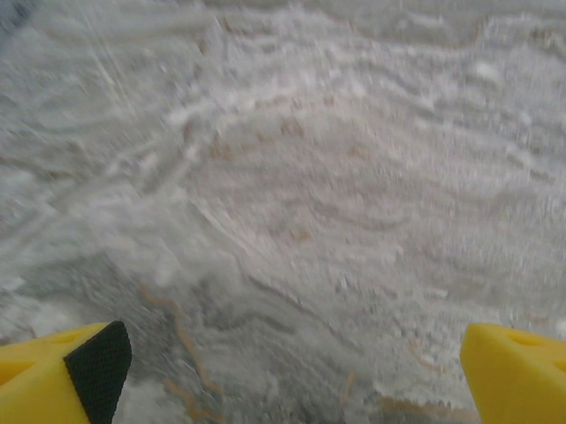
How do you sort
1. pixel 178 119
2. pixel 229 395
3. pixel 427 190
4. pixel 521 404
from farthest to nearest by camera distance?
pixel 178 119 → pixel 427 190 → pixel 229 395 → pixel 521 404

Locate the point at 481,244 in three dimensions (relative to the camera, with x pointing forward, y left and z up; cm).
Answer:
(16.4, -9.3, -1.5)

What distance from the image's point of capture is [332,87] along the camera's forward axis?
0.758ft

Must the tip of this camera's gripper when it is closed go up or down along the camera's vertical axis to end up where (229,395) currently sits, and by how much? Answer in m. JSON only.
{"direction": "down", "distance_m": 0.037}

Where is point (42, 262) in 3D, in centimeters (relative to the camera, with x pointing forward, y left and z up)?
(17.0, 12.2, -2.5)

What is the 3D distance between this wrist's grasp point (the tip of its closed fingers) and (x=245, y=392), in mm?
58

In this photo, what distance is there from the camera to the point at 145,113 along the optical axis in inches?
8.90

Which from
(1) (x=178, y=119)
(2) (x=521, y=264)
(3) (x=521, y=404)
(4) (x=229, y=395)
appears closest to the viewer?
(3) (x=521, y=404)

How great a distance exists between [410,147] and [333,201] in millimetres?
59

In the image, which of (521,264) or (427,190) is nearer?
(521,264)

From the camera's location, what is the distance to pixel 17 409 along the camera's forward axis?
0.059 metres

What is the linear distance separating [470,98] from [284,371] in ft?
0.648

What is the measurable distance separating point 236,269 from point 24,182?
0.462ft

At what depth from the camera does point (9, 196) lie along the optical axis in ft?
0.636

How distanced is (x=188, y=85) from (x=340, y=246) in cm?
15.8

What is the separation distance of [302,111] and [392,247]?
10.5 centimetres

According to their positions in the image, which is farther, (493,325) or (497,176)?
(497,176)

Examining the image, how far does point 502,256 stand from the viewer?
16.0cm

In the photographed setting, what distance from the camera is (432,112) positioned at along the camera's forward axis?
0.701 ft

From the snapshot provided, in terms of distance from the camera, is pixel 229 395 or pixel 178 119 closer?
pixel 229 395

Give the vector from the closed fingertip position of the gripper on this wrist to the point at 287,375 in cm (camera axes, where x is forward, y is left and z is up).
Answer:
(4.5, 0.1, -3.0)

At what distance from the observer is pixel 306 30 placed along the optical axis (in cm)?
26.9

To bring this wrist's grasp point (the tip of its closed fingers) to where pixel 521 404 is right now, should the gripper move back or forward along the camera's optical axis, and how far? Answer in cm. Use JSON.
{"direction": "back", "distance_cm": 2.3}

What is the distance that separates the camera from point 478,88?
0.733 ft

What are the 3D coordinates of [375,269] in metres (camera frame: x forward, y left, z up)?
(0.160, -0.041, -0.026)

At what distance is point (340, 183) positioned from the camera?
0.188 metres

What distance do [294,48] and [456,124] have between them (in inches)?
5.06
